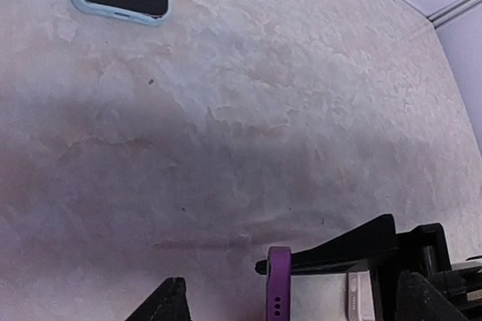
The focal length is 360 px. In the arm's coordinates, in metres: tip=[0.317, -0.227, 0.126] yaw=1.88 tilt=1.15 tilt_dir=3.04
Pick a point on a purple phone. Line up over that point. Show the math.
Purple phone: at (279, 294)
Spot straight below the gripper: (148, 294)
Error right in the picture ~ 0.041 m
Error up in the picture ~ 0.004 m
Picture right, in the arm's axes = (cos(yaw), sin(yaw)) = (cos(1.88), sin(1.88)) = (-0.304, 0.953)
Picture up, in the arm's axes = (-sin(yaw), cos(yaw)) = (-0.953, -0.304)
Move = error right * picture right + error up * picture up = 0.041 * (-0.304, 0.953) + 0.004 * (-0.953, -0.304) = (-0.016, 0.038) m
New position = tip + move = (0.317, -0.227) + (-0.016, 0.038) = (0.301, -0.189) m
Distance to move = sqrt((-0.016)**2 + 0.038**2) = 0.041 m
Lined up to begin with (within 0.02 m)? 0.041 >= 0.02, so no
